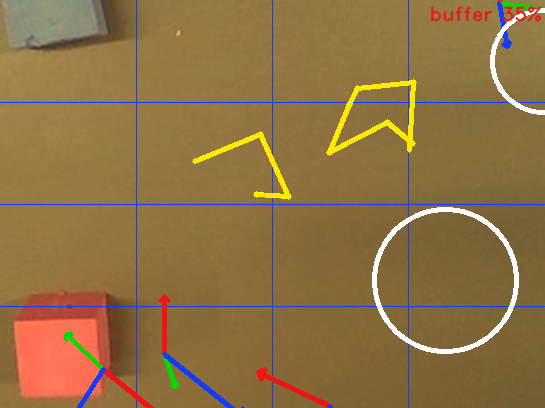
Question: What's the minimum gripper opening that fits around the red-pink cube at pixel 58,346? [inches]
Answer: 2.6

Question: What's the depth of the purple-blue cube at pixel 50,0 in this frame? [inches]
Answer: 20.9

